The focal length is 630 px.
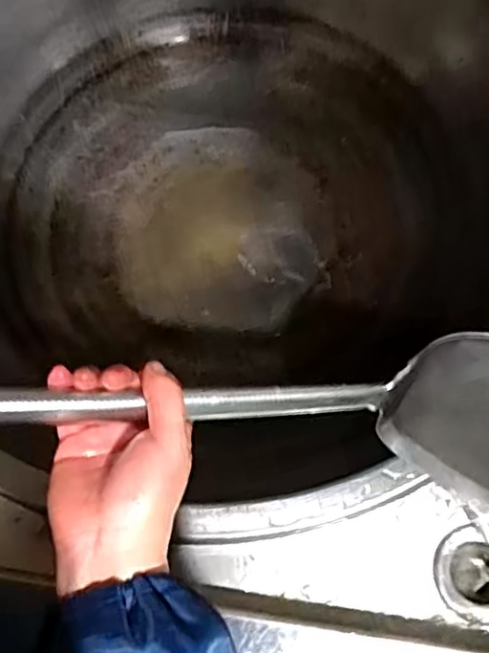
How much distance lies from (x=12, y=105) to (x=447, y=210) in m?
0.543

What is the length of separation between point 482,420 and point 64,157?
0.628 m

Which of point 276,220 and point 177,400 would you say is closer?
point 177,400

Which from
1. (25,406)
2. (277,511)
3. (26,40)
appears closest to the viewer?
(25,406)

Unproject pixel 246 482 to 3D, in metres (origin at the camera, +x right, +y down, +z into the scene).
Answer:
(0.002, 0.156, 0.618)

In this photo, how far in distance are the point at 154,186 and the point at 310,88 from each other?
0.241 meters

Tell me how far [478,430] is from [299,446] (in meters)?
0.209

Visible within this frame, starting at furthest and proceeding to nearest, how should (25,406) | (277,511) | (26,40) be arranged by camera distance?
(26,40) → (277,511) → (25,406)

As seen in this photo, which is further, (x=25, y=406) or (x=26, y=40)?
(x=26, y=40)

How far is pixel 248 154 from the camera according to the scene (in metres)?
0.867

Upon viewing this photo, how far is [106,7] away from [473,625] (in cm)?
79.6

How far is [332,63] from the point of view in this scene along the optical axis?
2.698ft

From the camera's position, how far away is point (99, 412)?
0.354 metres

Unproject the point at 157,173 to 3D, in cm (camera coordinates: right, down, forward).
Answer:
(-11.8, -20.3, 86.7)

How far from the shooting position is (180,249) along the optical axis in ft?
2.723

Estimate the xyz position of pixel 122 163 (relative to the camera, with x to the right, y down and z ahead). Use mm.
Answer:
(-164, -217, 866)

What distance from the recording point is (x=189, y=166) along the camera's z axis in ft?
2.857

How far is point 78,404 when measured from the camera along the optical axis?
0.348 metres

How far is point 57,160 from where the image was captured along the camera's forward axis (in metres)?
0.830

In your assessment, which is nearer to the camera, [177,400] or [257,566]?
[177,400]

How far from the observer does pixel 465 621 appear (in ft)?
1.756

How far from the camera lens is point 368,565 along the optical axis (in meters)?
0.560

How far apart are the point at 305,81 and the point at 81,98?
290mm
